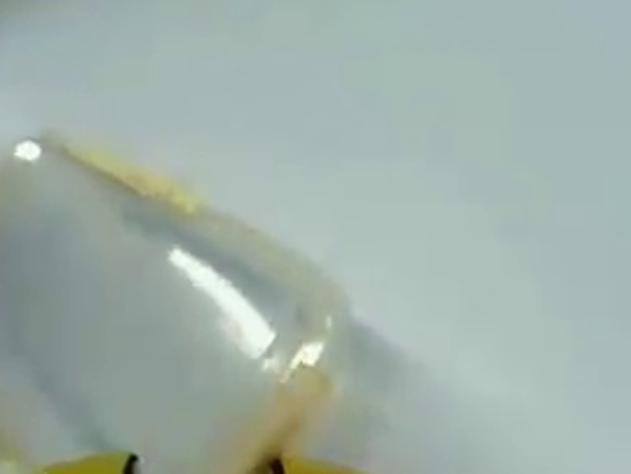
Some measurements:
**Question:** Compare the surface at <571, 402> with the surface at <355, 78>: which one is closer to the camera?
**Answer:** the surface at <571, 402>

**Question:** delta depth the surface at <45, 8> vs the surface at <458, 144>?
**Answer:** about 17.9 cm

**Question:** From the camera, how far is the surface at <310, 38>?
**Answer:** about 27.7 cm

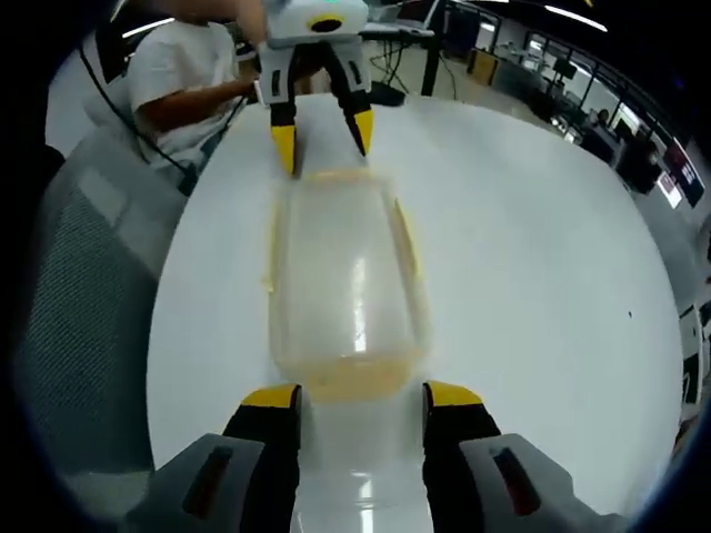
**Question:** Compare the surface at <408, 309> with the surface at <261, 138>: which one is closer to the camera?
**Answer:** the surface at <408, 309>

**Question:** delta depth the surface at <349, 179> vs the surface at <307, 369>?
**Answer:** about 8.3 cm

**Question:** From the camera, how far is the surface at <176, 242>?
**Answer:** about 19.1 cm

